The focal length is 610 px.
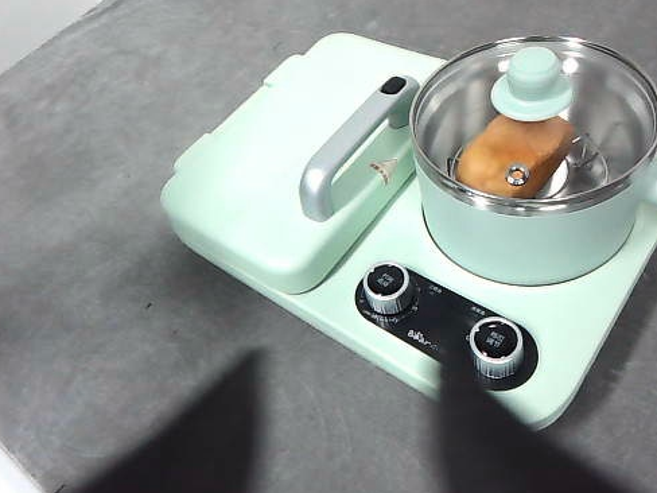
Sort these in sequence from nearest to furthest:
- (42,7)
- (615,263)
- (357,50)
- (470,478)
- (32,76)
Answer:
(470,478), (615,263), (357,50), (32,76), (42,7)

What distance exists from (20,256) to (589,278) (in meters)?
0.532

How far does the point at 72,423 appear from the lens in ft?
1.642

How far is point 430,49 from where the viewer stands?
68.5 cm

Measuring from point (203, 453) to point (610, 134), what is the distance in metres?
0.400

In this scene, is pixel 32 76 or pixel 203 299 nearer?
pixel 203 299

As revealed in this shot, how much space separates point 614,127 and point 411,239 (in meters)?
0.162

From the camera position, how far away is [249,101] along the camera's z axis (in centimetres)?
56.2

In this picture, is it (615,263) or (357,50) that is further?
(357,50)

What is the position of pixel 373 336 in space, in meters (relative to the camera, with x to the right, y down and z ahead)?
(0.032, 0.063, 0.426)

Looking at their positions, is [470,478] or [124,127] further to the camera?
[124,127]

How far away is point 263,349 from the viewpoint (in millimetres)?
501

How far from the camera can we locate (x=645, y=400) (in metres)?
0.415

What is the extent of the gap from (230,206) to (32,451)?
0.247 meters

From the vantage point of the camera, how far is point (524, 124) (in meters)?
0.388

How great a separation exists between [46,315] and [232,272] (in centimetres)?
19.9

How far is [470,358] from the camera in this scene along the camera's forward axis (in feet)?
1.310

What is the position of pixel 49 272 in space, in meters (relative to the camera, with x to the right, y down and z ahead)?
(-0.272, 0.025, 0.602)

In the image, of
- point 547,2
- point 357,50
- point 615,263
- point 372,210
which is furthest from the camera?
point 547,2

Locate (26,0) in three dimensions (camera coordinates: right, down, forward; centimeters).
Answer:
(-70.8, -57.8, 142.4)

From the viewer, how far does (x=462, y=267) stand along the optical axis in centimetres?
44.1

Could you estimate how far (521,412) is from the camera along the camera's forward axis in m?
0.374

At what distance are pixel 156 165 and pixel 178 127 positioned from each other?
5.9 centimetres
